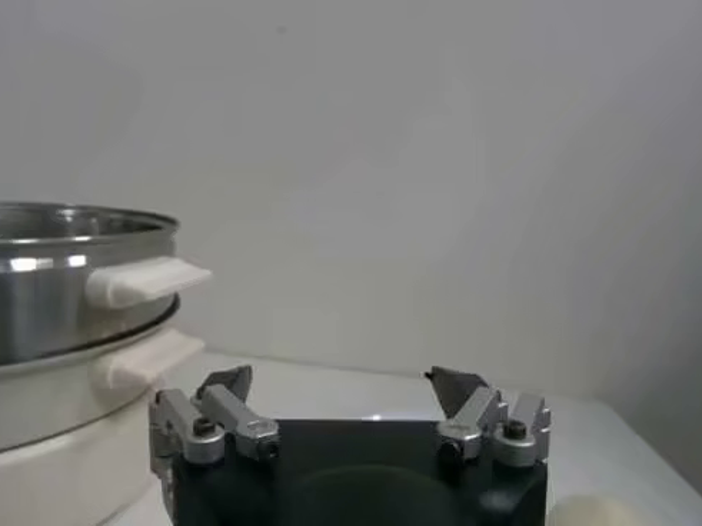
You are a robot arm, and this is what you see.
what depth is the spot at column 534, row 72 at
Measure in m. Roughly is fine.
0.58
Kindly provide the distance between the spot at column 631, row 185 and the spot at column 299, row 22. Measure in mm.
464
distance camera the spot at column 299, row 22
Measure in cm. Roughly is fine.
60
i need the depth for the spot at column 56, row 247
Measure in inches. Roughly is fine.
9
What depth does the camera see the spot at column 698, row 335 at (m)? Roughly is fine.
0.62
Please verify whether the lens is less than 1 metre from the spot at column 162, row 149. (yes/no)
yes
